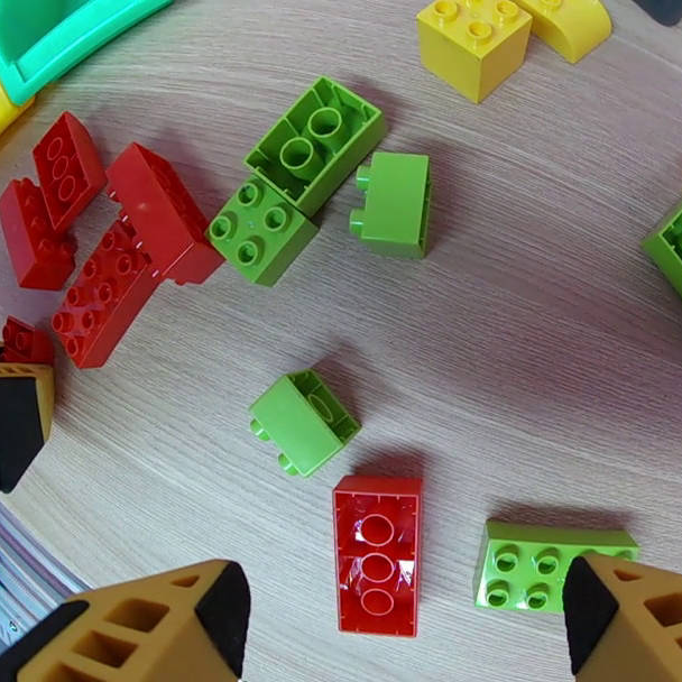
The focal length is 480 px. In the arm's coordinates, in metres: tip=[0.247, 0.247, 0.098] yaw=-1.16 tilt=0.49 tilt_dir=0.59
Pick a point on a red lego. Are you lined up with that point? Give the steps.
Red lego: pixel (377, 509)
Where the gripper would land: (426, 489)
Error right in the image ≈ -0.018 m
Error up in the image ≈ -0.008 m
Image right, in the arm's axes = (cos(yaw), sin(yaw)) = (cos(-1.16), sin(-1.16)) = (0.399, -0.917)
Image up, in the arm's axes = (-sin(yaw), cos(yaw)) = (0.917, 0.399)
Move = error right × image right + error up × image up = -0.018 × (0.399, -0.917) + (-0.008) × (0.917, 0.399) = (-0.015, 0.013) m
Goal = tip + move = (0.247, 0.247) + (-0.015, 0.013) = (0.232, 0.260) m
Length of the move = √((-0.015)² + 0.013²) = 0.01985 m
Lined up (within 0.02 m)? 0.01985 < 0.02, so yes
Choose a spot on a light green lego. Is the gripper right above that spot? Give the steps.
Light green lego: pixel (526, 560)
Where the gripper would land: (426, 489)
Error right in the image ≈ 0.038 m
Error up in the image ≈ -0.028 m
Image right, in the arm's axes = (cos(yaw), sin(yaw)) = (cos(-1.16), sin(-1.16)) = (0.399, -0.917)
Image up, in the arm's axes = (-sin(yaw), cos(yaw)) = (0.917, 0.399)
Move = error right × image right + error up × image up = 0.038 × (0.399, -0.917) + (-0.028) × (0.917, 0.399) = (-0.011, -0.046) m
Goal = tip + move = (0.247, 0.247) + (-0.011, -0.046) = (0.236, 0.201) m
Length of the move = √((-0.011)² + (-0.046)²) = 0.047 m
Lined up (within 0.02 m)? 0.047 ≥ 0.02, so no
